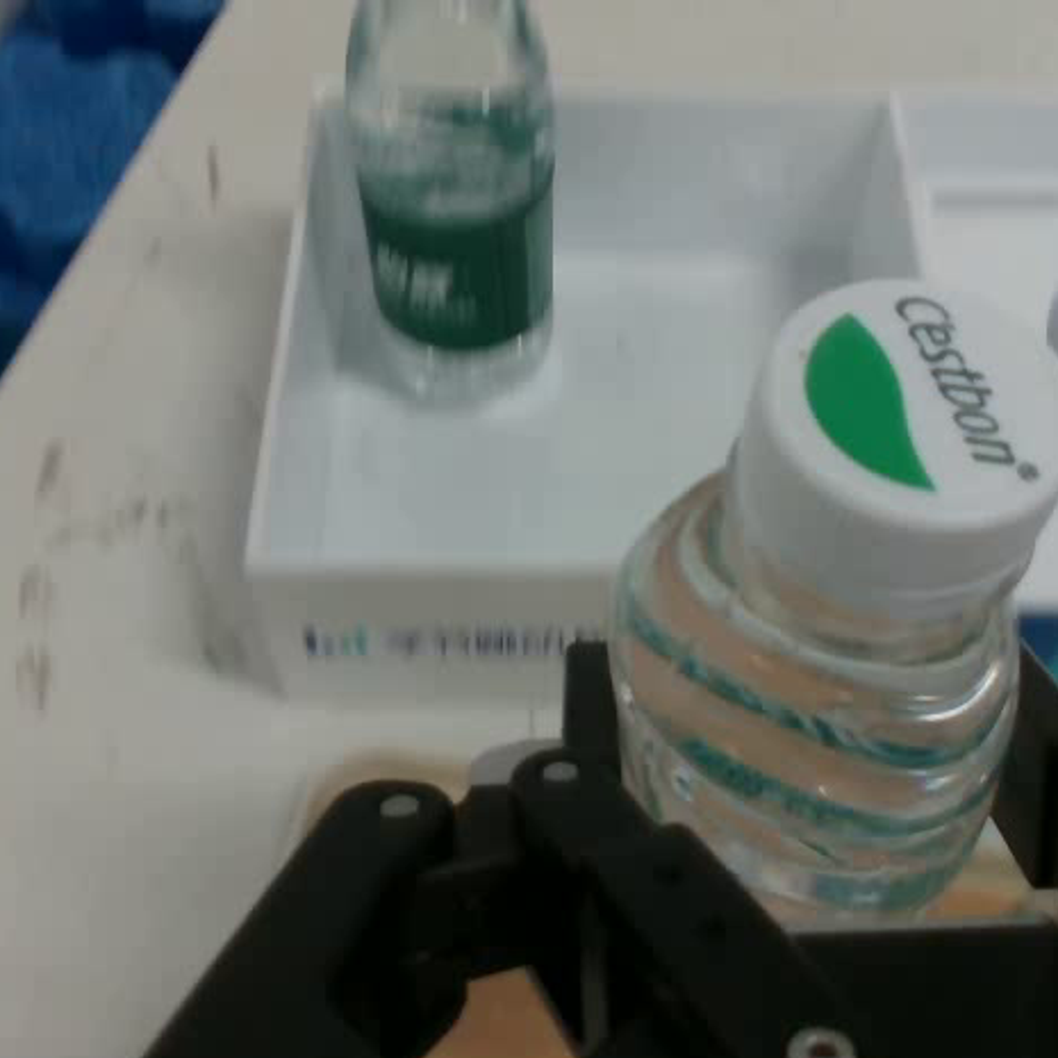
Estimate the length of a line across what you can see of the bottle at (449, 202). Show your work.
Actual size: about 5.6 cm
Edges: (362, 202), (549, 202)
Size in pixels = 549 - 362 = 187 px
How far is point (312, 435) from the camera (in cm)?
43.3
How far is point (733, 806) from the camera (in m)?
0.16
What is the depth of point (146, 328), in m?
0.50
